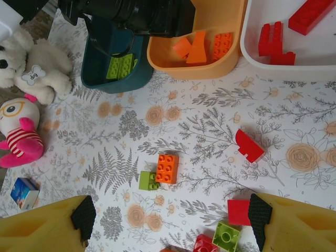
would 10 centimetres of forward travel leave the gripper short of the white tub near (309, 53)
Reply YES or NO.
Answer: YES.
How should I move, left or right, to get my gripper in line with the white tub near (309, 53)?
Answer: Right.
